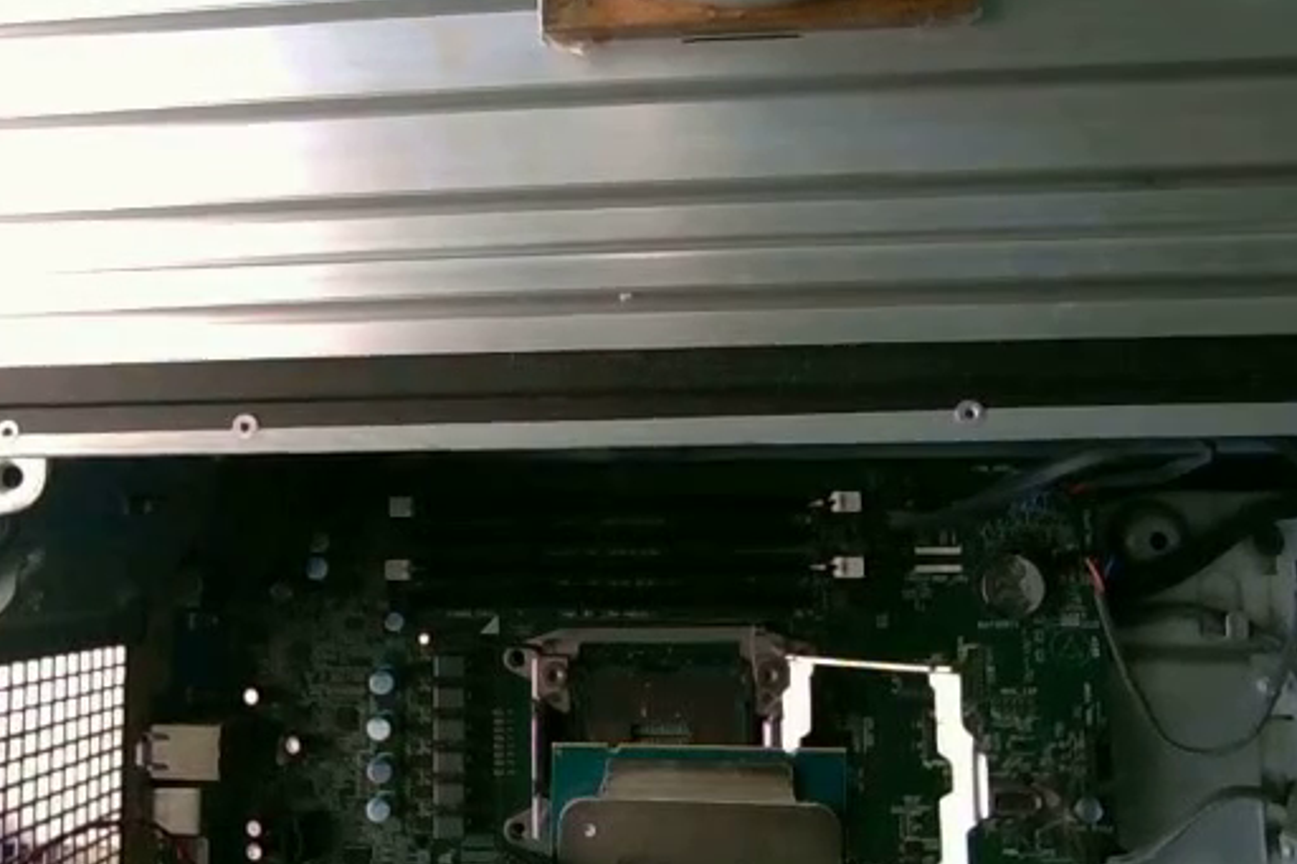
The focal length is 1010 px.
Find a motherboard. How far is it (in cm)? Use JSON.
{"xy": [396, 629], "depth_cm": 34.6}
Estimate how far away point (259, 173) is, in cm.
37.6
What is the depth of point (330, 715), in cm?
34.5
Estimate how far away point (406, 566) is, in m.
0.347
